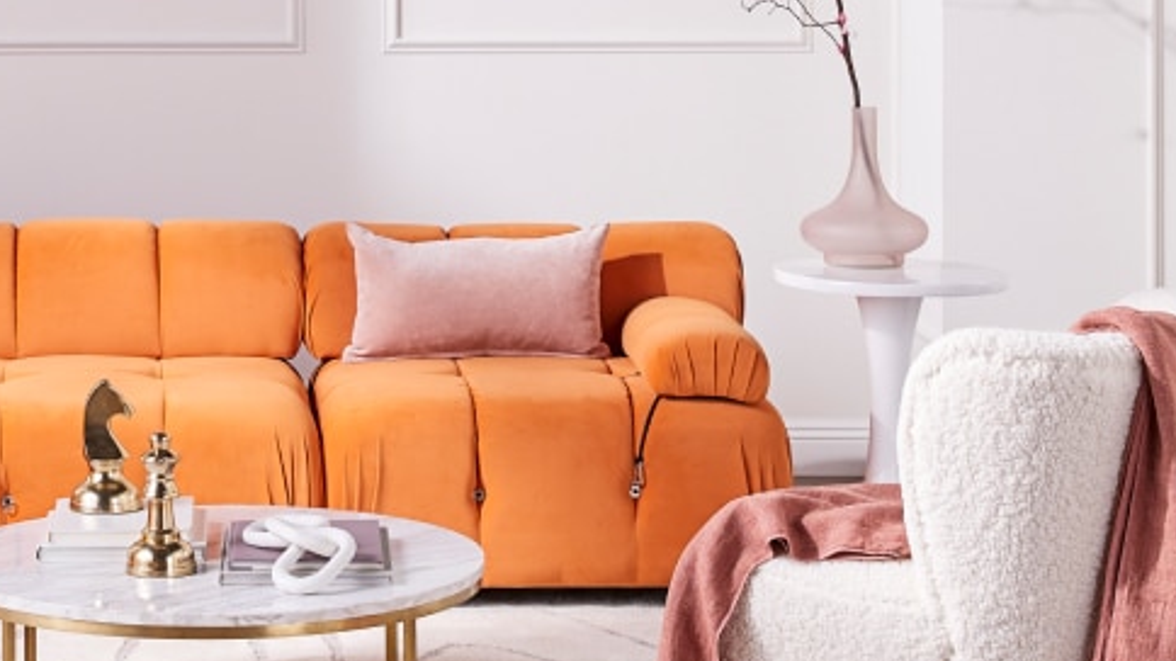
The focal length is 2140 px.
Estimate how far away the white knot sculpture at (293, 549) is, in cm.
329.1
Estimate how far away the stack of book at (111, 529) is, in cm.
340.8
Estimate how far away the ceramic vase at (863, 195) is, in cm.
462.5
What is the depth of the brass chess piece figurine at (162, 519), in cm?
328.3
